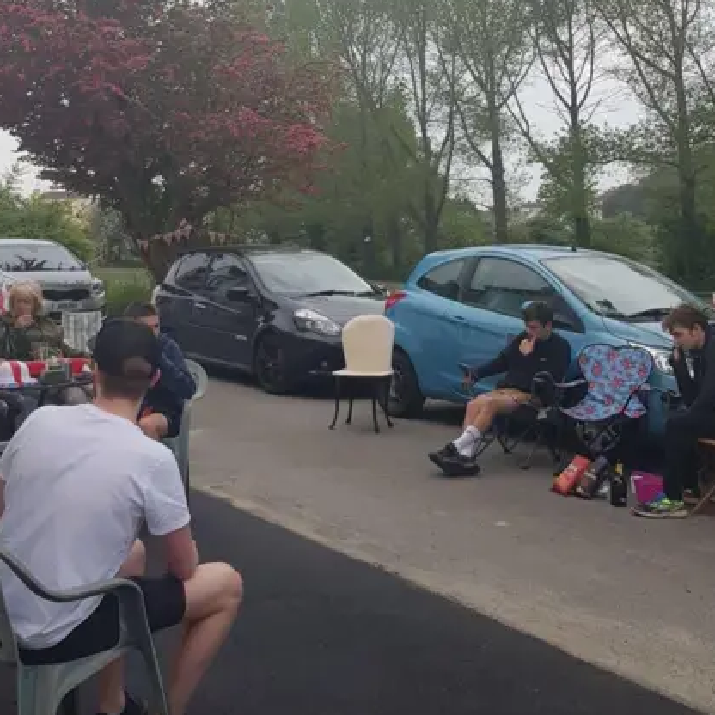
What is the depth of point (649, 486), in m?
7.844
